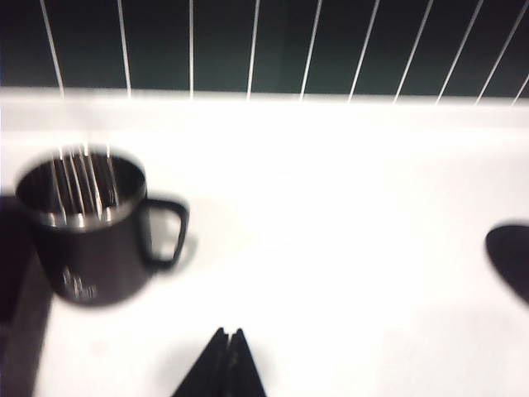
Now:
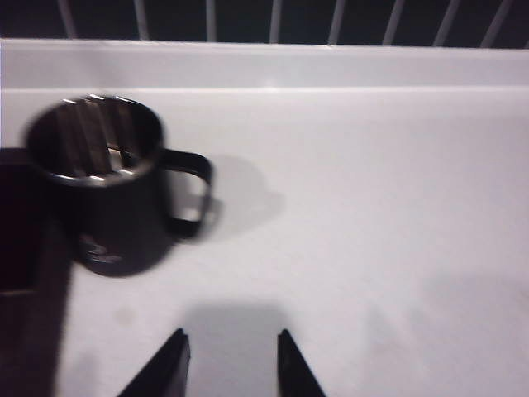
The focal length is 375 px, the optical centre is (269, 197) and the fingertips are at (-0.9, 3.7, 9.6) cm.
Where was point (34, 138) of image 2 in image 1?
[23, 188]
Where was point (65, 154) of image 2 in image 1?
[52, 201]
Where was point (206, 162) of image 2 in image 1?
[181, 203]
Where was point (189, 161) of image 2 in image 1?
[167, 205]
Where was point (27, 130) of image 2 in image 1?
[18, 182]
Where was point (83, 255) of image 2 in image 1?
[62, 290]
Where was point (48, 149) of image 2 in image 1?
[36, 197]
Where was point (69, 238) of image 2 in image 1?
[48, 276]
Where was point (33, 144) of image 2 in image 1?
[22, 193]
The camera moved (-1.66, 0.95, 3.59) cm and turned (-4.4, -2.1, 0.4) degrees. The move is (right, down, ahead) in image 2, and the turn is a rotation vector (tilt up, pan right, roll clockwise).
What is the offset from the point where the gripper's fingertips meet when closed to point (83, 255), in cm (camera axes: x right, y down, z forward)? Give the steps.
Same point in image 1: (62, 290)
Lens distortion: small
Corrected for the turn = (62, 290) rotated by (4.4, 2.1, -0.4) degrees = (83, 260)
Parallax in y = 260 - 255 = 5 px, too small to triangulate
Depth by eye ≈ 27.4 cm
Right of the camera ≈ -13.4 cm
Down from the camera ≈ 4.2 cm
From the fingertips = (right, down, depth) - fingertips = (-13.4, 4.2, 27.4) - (-0.9, 3.7, 9.6) = (-12.5, 0.5, 17.8) cm
Would the fingertips close on that exact spot? no
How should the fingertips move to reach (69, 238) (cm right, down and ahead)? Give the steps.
Same point in image 1: (48, 276)
Lens distortion: small
Corrected for the turn = (48, 276) rotated by (4.4, 2.1, -0.4) degrees = (69, 246)
Parallax in y = 246 - 238 = 8 px, too small to triangulate
Depth by eye ≈ 26.5 cm
Right of the camera = (x - centre x) × depth / focal length = (69 - 269) × 26.5 / 375 = -14.1 cm
Down from the camera = (y - centre y) × depth / focal length = (238 - 197) × 26.5 / 375 = 2.9 cm
From the fingertips = (right, down, depth) - fingertips = (-14.1, 2.9, 26.5) - (-0.9, 3.7, 9.6) = (-13.2, -0.8, 16.9) cm
Would the fingertips close on that exact spot? no
